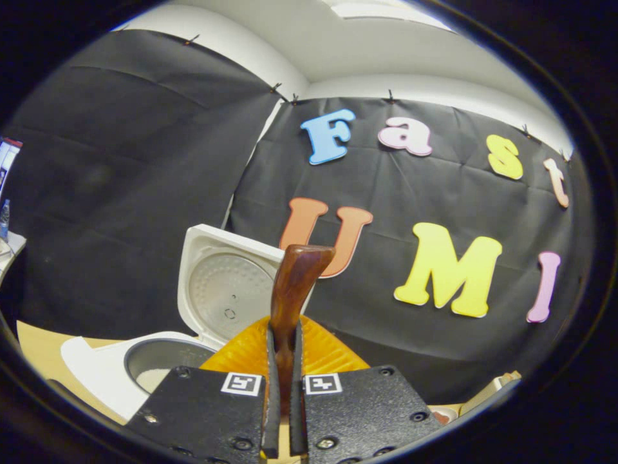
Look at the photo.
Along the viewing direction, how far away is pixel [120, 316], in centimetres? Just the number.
55.4

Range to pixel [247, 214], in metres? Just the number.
0.775

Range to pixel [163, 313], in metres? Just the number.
0.737

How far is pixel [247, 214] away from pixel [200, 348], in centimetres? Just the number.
58.3

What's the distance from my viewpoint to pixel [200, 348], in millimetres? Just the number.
302

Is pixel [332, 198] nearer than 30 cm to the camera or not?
no

